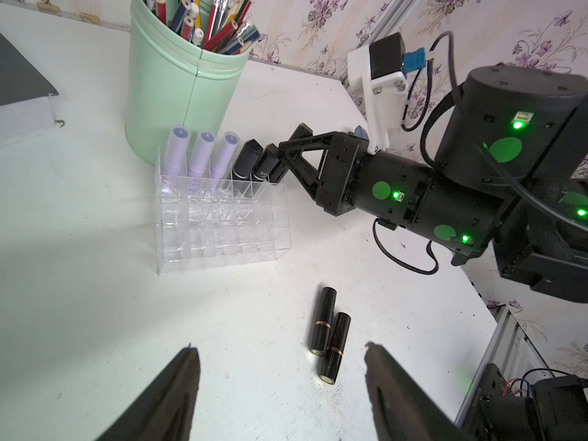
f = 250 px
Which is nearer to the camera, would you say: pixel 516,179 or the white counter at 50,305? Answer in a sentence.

Between pixel 516,179 and the white counter at 50,305, the lens is nearest to pixel 516,179.

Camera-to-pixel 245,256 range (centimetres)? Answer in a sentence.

Pixel 245,256 is at a depth of 30.6 centimetres.

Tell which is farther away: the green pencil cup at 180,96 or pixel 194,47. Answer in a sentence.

Looking at the green pencil cup at 180,96 and pixel 194,47, the one further back is the green pencil cup at 180,96.

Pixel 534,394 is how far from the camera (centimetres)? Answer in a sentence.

Pixel 534,394 lies at roughly 36.9 centimetres from the camera.

